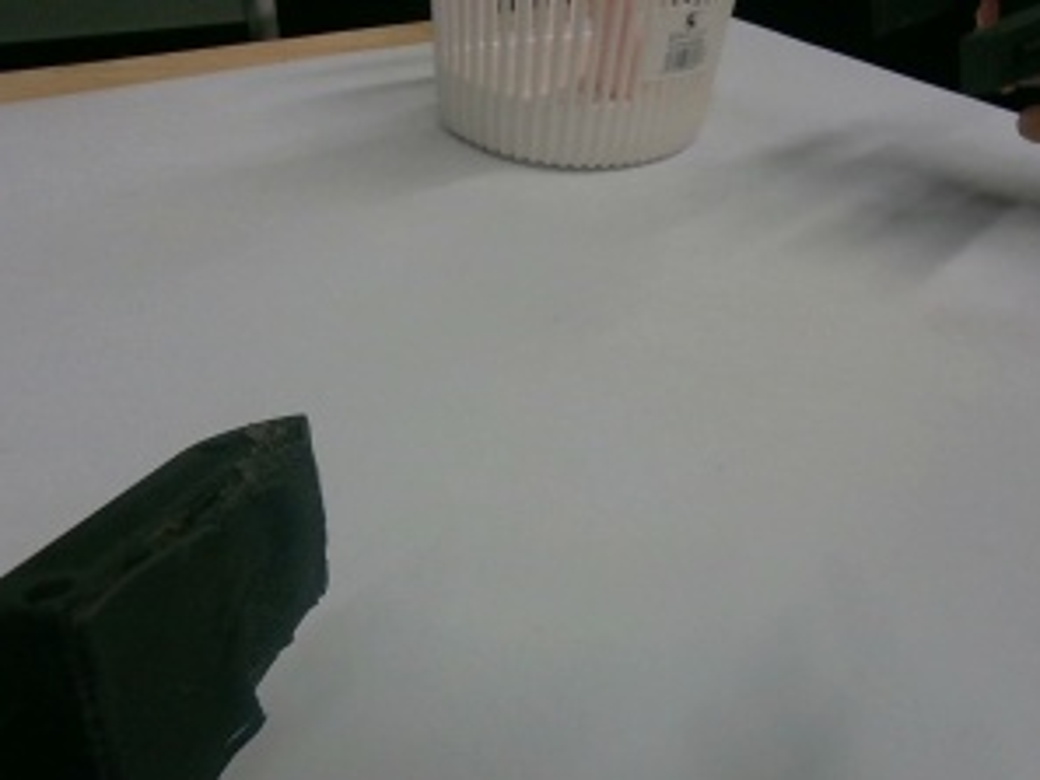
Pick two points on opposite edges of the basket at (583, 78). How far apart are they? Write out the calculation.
True span: about 13.4 cm
Edge pixels: (439, 85), (712, 85)
Span in the image = 712 - 439 = 273 px
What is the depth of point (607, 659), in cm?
17.0
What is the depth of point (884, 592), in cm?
19.6
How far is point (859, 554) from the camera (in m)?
0.20
